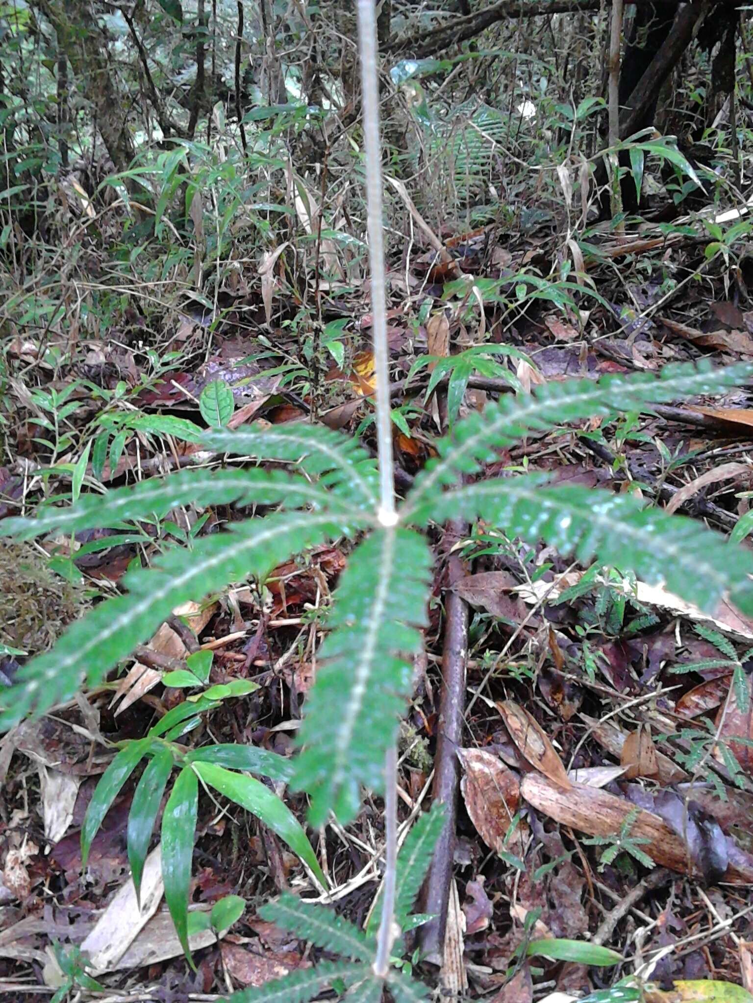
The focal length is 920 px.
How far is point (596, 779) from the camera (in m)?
0.640
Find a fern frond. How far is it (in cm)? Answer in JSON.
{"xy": [363, 673], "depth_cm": 31.7}
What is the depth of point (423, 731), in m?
0.664
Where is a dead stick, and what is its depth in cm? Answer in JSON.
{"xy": [447, 741], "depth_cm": 63.2}
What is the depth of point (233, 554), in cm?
35.6
